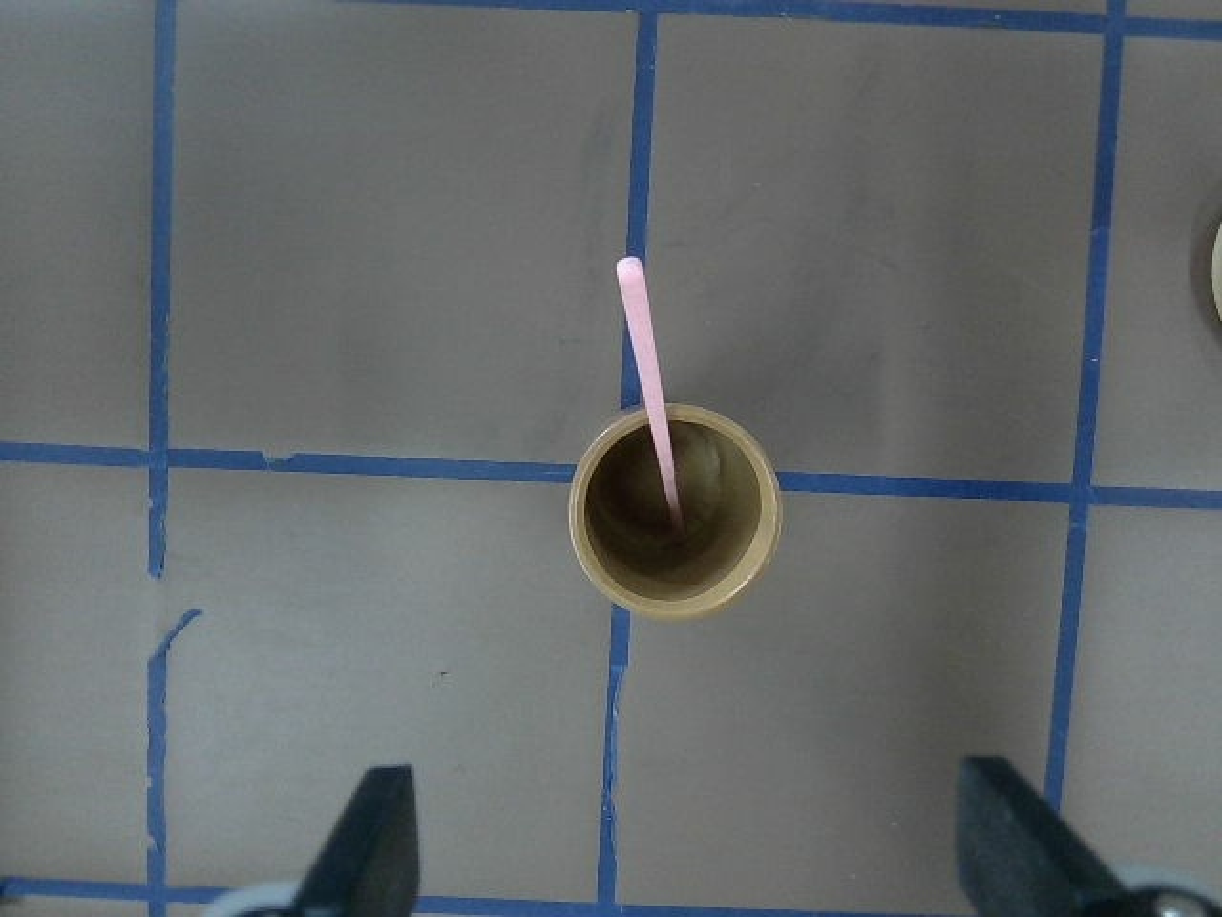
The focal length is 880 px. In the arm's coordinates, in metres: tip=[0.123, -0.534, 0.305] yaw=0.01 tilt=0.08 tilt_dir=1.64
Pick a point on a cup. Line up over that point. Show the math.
Cup: pixel (669, 574)
Where the gripper would land: (651, 605)
Gap right in the picture ~ 0.009 m
Gap up in the picture ~ 0.004 m
Picture right, in the arm's axes = (cos(yaw), sin(yaw)) = (cos(0.01), sin(0.01)) = (1.000, 0.010)
Picture up, in the arm's axes = (-sin(yaw), cos(yaw)) = (-0.010, 1.000)
Move = gap right * picture right + gap up * picture up = 0.009 * (1.000, 0.010) + 0.004 * (-0.010, 1.000) = (0.009, 0.004) m
Target = tip + move = (0.123, -0.534) + (0.009, 0.004) = (0.132, -0.530) m
Length of the move = sqrt(0.009**2 + 0.004**2) = 0.010 m
Lined up before moving (within 0.02 m)? 0.010 < 0.02, so yes
